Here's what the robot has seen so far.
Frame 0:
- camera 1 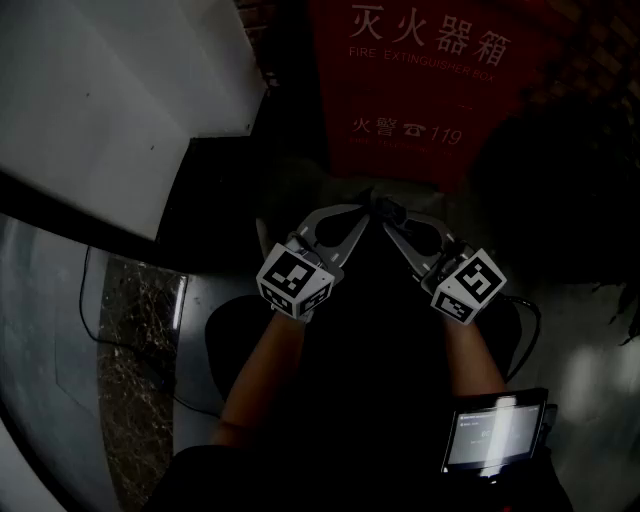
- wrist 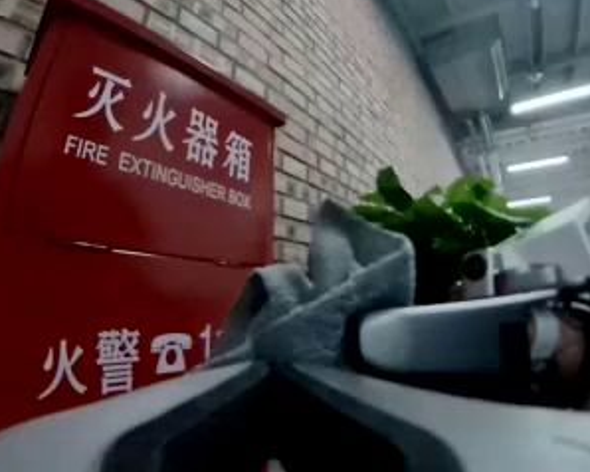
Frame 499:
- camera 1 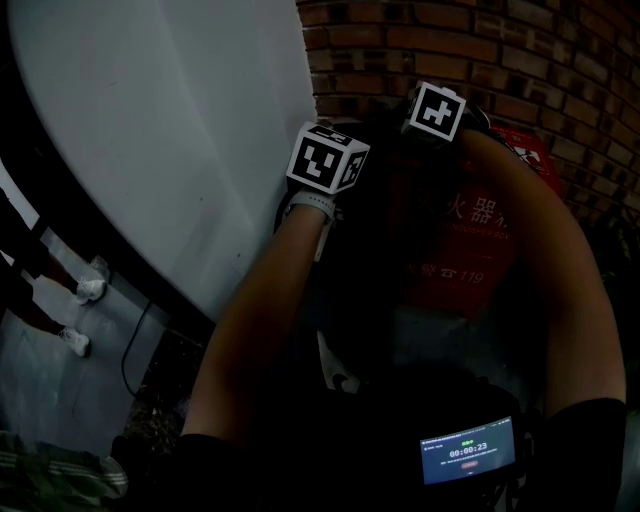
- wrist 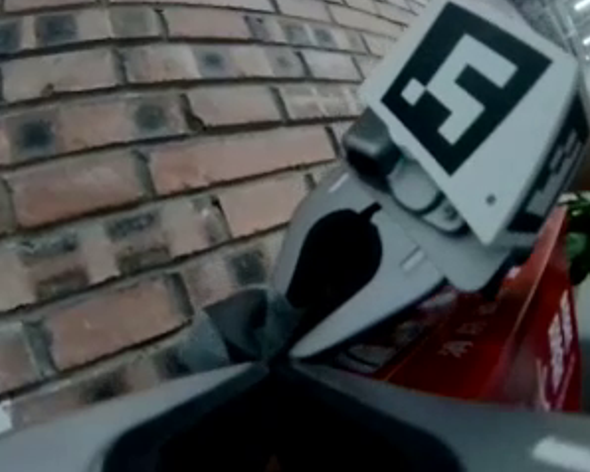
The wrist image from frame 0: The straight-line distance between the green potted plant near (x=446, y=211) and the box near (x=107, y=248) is 59.1 cm.
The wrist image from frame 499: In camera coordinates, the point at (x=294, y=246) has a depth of 18.2 cm.
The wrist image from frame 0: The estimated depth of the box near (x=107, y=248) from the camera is 23.8 cm.
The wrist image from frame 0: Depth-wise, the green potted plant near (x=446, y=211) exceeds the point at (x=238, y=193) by 20.7 cm.
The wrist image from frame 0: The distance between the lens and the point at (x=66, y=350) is 20.0 cm.
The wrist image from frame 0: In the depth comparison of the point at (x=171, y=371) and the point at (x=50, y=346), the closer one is the point at (x=50, y=346).
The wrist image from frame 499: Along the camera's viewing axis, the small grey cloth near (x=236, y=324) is 15.5 cm out.
